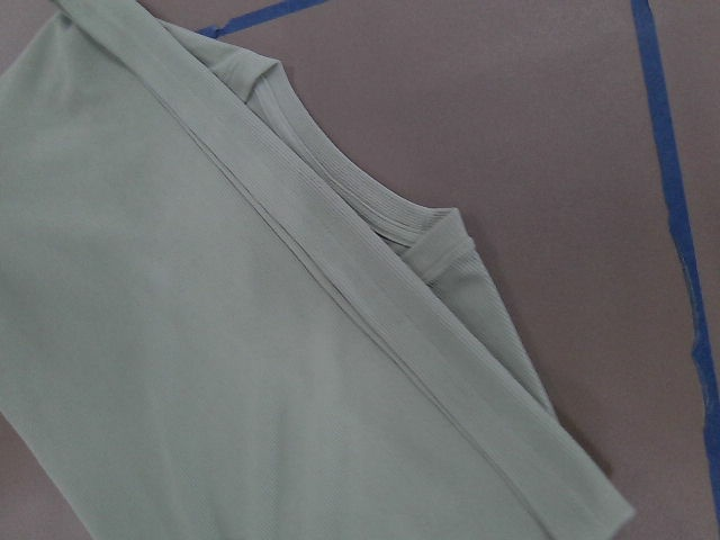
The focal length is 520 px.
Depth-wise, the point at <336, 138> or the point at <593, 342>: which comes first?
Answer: The point at <593, 342> is closest.
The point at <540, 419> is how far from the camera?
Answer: Approximately 0.285 metres.
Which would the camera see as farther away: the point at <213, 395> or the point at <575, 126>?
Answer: The point at <213, 395>, by depth.
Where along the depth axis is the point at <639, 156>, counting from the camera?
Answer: Roughly 0.282 metres.
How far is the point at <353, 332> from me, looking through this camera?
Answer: About 0.318 metres from the camera.
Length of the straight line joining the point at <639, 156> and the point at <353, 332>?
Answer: Somewhere around 0.188 metres.
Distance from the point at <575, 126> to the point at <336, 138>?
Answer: Estimated: 0.142 metres.
